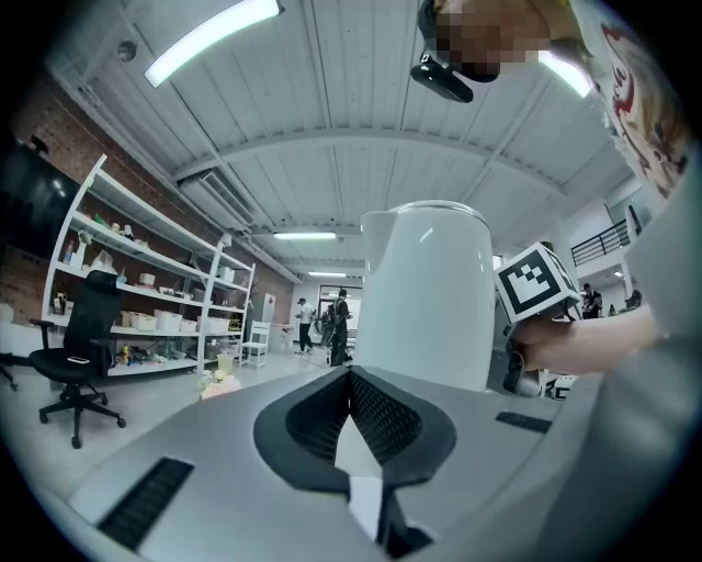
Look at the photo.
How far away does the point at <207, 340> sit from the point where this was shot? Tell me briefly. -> About 204 cm.
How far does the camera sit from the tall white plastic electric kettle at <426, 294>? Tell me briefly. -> I'd say 13 cm.
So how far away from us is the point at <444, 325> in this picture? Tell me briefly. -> 12 cm from the camera.
